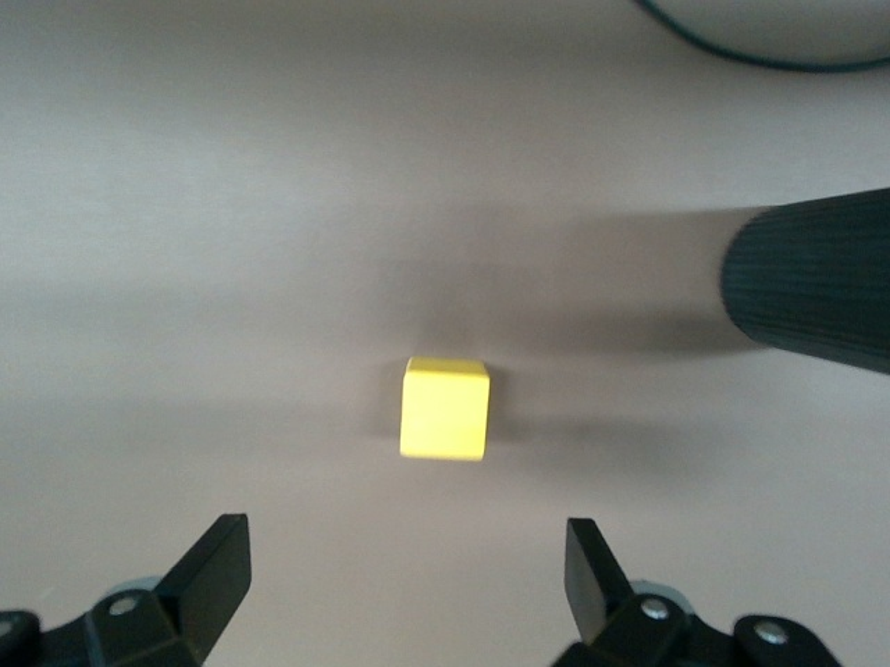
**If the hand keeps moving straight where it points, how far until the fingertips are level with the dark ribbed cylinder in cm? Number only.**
11.6

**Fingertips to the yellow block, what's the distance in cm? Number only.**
14.8

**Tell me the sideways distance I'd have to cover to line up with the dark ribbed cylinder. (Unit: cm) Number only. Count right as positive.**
+19.4

